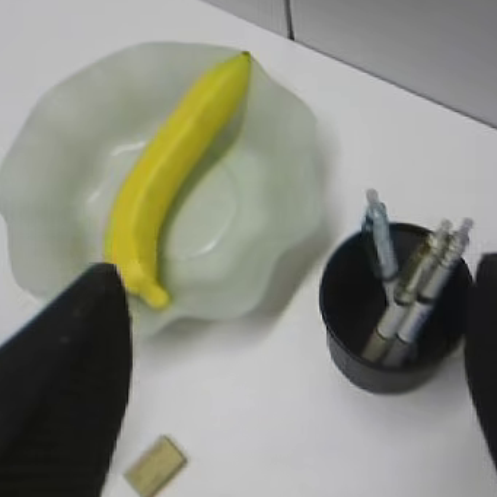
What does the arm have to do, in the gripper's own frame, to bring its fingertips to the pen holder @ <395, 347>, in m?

Move 0.061 metres to the right, 0.200 metres down and 0.241 metres forward.

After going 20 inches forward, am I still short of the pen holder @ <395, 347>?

no

